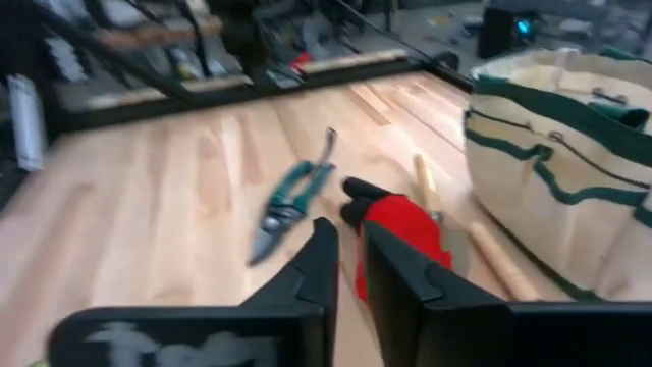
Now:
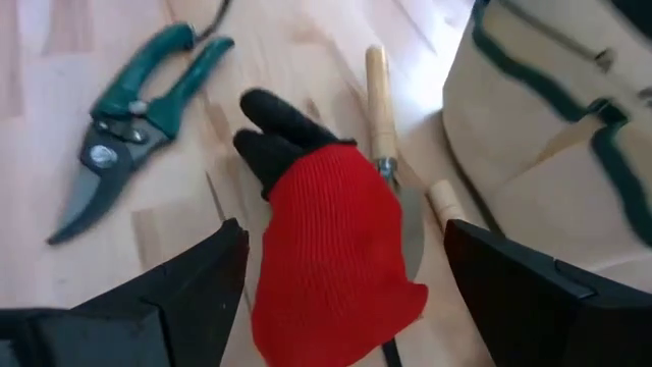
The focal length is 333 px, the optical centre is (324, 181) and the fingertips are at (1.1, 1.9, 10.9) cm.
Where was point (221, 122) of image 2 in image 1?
[330, 206]
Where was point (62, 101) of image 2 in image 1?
[249, 204]
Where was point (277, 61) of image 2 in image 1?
[362, 174]
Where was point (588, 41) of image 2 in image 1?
[518, 121]
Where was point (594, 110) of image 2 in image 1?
[534, 150]
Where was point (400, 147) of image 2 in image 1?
[446, 209]
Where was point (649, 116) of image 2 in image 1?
[559, 146]
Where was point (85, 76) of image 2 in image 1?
[259, 192]
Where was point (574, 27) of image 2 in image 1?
[509, 116]
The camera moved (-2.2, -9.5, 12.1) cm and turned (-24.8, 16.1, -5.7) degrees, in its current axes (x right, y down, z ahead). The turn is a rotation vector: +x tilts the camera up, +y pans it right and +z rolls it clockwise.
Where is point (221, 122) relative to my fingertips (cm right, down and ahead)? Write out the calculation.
Match in image 1: (330, 206)
Lens distortion: small
With the camera's turn undone = (330, 206) rotated by (24.8, -16.1, 5.7) degrees = (235, 49)
Shift in y = 49 − 122 = -73 px
Pixels from centre = 49 − 181 = -132 px
Depth = (focal length × move down − pixels from centre × move ahead) / shift = (333 × (-9.5) − (-132) × 12.1) / (-73) = (-3163.5 − (-1597.2)) / (-73) = -1566.3 / (-73) = 21.5 cm
Right of the camera = (x − centre x) × depth / focal length = (221 − 324) × 21.5 / 333 = -6.7 cm
Down from the camera = (y − centre y) × depth / focal length = (122 − 181) × 21.5 / 333 = -3.8 cm
From the fingertips = (right, down, depth) − fingertips = (-6.7, -3.8, 21.5) − (1.1, 1.9, 10.9) = (-7.8, -5.7, 10.6) cm
Between the fingers? no
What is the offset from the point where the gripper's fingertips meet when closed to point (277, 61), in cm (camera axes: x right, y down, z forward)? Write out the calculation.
Match in image 1: (362, 174)
Lens distortion: small
With the camera's turn undone = (362, 174) rotated by (24.8, -16.1, 5.7) degrees = (274, 17)
Shift in y = 17 − 61 = -44 px
Pixels from centre = 17 − 181 = -164 px
Depth = (focal length × move down − pixels from centre × move ahead) / shift = (333 × (-9.5) − (-164) × 12.1) / (-44) = (-3163.5 − (-1984.4)) / (-44) = -1179.1 / (-44) = 26.8 cm
Right of the camera = (x − centre x) × depth / focal length = (277 − 324) × 26.8 / 333 = -3.8 cm
Down from the camera = (y − centre y) × depth / focal length = (61 − 181) × 26.8 / 333 = -9.7 cm
From the fingertips = (right, down, depth) − fingertips = (-3.8, -9.7, 26.8) − (1.1, 1.9, 10.9) = (-4.9, -11.6, 15.9) cm
Between the fingers? no
